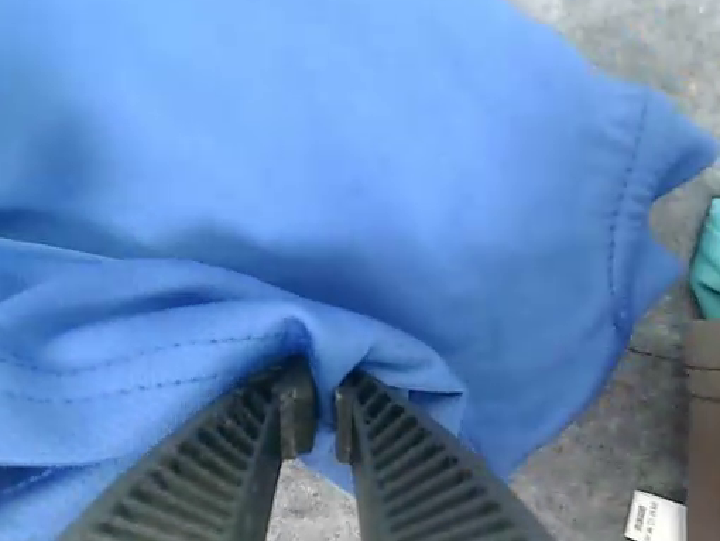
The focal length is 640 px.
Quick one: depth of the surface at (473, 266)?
About 15 cm.
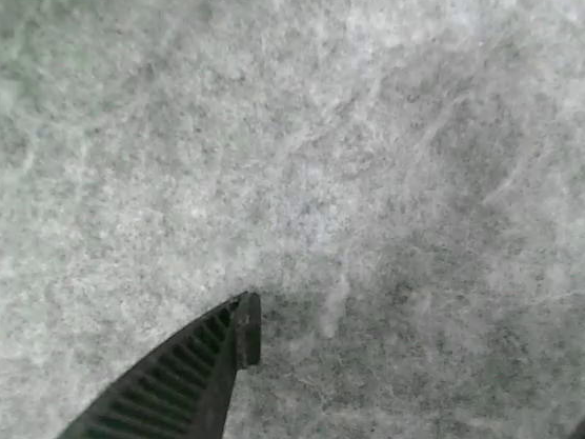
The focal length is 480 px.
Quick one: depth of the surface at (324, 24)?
About 12 cm.
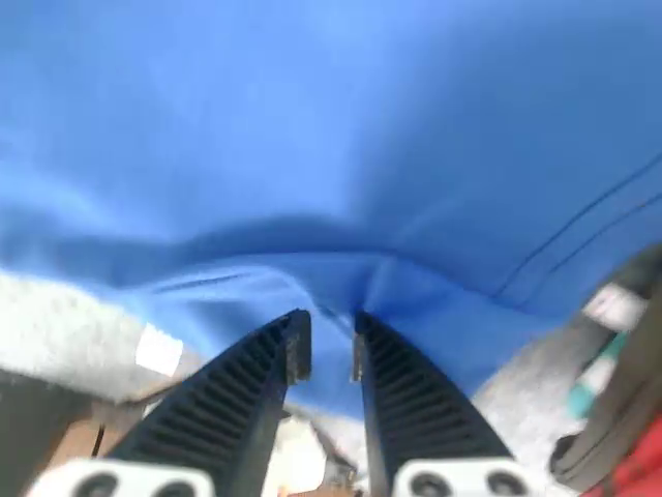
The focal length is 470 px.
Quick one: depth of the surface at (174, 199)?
About 15 cm.
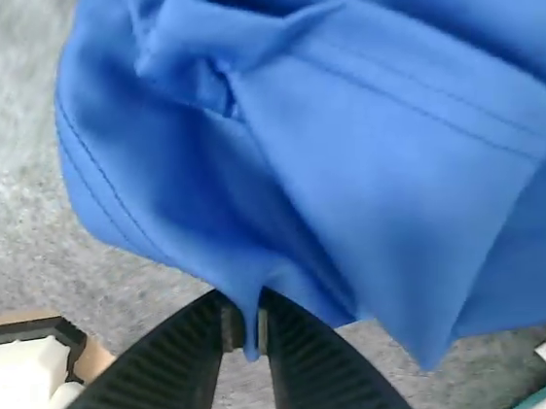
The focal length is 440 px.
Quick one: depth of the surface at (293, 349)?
About 10 cm.
